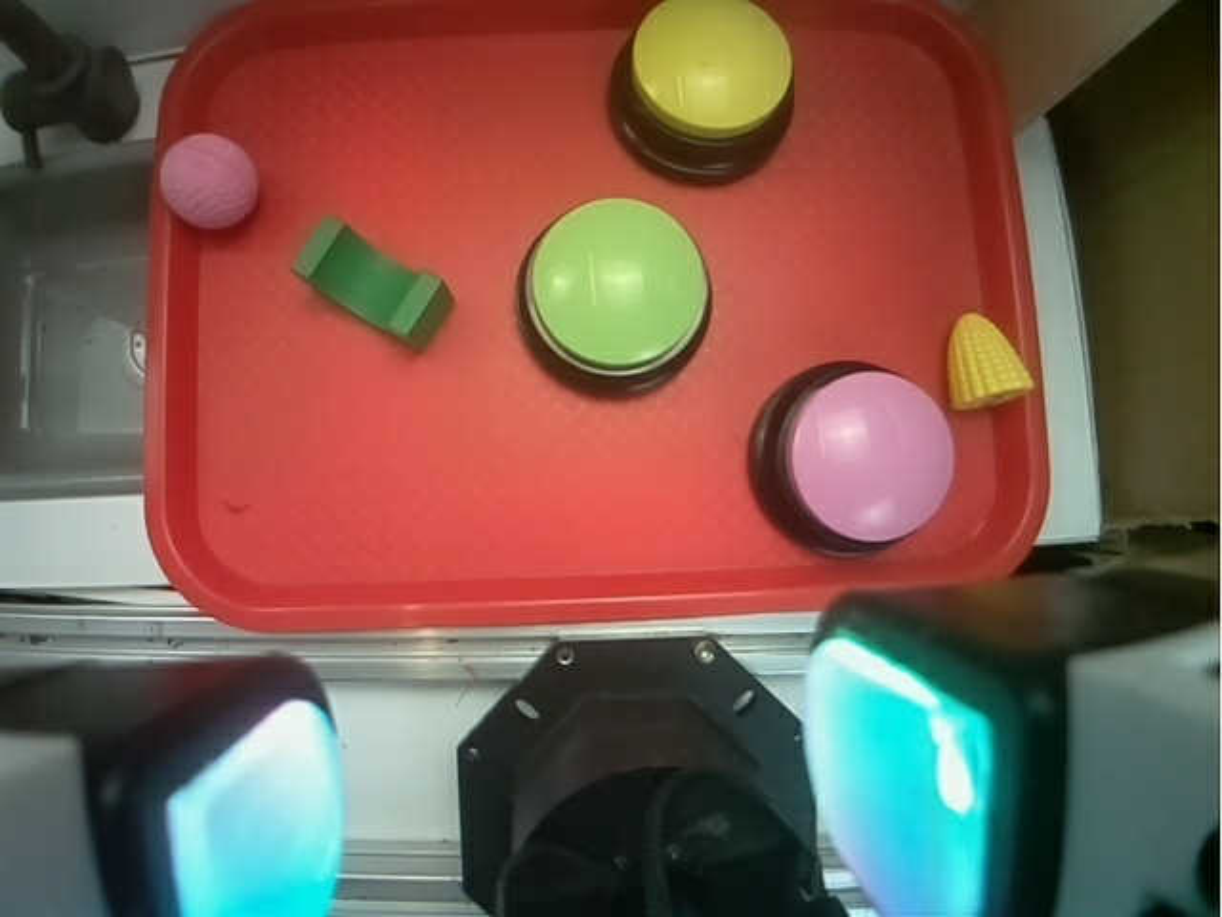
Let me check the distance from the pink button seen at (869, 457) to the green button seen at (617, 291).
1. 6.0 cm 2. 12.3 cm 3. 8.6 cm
2.
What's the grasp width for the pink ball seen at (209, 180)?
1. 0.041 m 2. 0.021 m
1.
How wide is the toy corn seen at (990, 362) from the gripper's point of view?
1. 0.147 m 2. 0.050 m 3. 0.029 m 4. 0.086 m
3.
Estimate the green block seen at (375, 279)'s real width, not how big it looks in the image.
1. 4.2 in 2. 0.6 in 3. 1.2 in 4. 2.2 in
3.
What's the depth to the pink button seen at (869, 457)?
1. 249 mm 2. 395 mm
1.
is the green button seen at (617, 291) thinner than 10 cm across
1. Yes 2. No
1.
